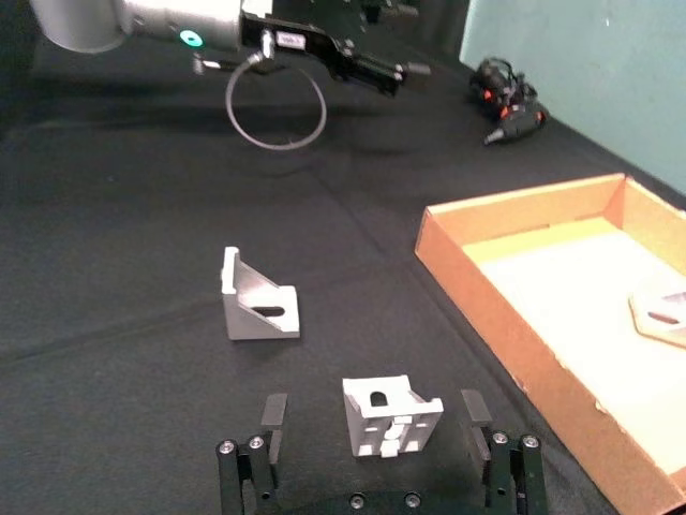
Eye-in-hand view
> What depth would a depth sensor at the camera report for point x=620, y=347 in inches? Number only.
10.4
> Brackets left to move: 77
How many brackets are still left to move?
77 brackets
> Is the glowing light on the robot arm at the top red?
No, the glowing light on that arm is green.
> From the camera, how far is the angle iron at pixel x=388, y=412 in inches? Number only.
6.7
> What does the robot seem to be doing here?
It seems to be picking up metal brackets and putting them in a cardboard box.
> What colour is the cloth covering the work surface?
The cloth is black.
